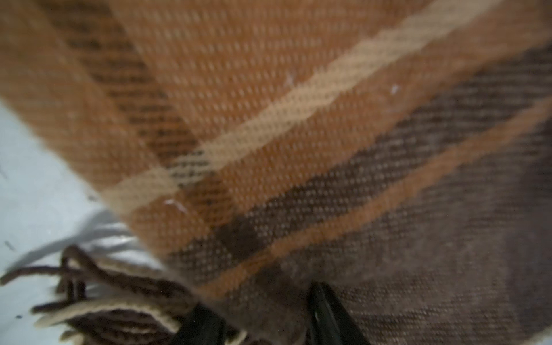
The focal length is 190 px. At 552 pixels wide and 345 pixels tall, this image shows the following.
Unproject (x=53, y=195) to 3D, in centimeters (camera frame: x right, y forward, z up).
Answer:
(-8.0, 7.1, -0.8)

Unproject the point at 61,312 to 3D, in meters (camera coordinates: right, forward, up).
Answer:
(-0.080, 0.074, -0.050)

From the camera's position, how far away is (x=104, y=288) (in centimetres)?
8.2

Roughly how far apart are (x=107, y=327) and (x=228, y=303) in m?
0.068

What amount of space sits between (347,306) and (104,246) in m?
0.120

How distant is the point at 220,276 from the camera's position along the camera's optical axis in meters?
0.069

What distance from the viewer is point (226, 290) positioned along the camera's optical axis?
0.230ft

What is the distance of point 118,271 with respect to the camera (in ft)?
0.275

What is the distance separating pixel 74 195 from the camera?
0.072 meters

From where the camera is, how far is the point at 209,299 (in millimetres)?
70

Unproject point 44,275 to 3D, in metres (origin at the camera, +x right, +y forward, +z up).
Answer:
(-0.093, 0.080, -0.040)

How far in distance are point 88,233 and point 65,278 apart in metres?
0.022

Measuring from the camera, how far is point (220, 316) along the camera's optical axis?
70 millimetres

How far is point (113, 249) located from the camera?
8.1 centimetres

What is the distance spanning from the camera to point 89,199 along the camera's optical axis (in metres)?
0.073

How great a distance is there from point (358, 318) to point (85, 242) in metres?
0.136
